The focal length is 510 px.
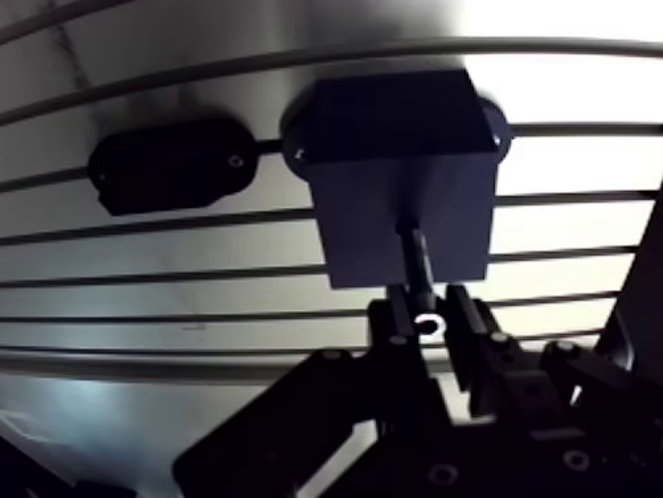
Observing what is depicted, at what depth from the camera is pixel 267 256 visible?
1.088 ft

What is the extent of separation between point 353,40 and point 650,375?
9.186ft

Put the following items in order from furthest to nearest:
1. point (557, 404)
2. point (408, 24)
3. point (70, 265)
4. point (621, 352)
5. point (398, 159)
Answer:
point (621, 352) → point (70, 265) → point (408, 24) → point (398, 159) → point (557, 404)

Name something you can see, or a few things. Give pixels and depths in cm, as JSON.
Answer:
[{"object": "slotted table", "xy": [109, 285], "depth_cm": 36.5}, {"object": "low holder", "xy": [171, 166], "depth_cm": 26.1}, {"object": "block", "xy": [400, 172], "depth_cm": 19.2}]

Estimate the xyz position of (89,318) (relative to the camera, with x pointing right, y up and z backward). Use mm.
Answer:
(-212, -60, -407)

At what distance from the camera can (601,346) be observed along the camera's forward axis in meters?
0.405

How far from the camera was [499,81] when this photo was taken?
23.3 cm

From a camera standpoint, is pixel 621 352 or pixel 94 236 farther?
pixel 621 352

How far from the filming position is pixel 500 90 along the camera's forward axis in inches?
9.32

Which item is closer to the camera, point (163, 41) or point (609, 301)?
point (163, 41)

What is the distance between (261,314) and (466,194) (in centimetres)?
22.8

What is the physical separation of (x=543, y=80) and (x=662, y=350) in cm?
252.6

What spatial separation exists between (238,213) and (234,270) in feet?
0.175

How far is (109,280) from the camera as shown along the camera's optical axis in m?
0.365

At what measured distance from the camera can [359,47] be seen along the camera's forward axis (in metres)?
0.232

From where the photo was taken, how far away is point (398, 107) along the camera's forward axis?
0.211 metres

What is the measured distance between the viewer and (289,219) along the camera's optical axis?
1.014 feet

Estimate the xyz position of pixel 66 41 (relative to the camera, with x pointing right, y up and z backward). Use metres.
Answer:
(-0.137, 0.108, -0.222)
